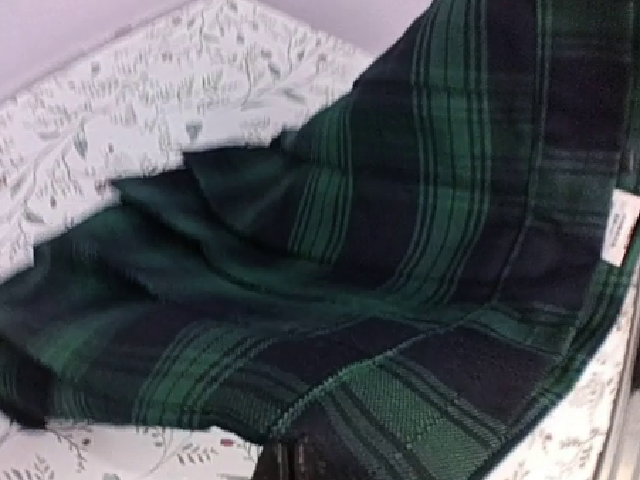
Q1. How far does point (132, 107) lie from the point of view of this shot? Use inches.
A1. ~19.2 in

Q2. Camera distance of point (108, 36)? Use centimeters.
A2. ~56.6 cm

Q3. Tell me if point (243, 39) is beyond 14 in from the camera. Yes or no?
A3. yes

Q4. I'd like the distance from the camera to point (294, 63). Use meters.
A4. ~0.587 m

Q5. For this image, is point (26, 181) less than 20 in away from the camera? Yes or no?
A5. yes

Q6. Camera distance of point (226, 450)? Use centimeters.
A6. ~31.3 cm

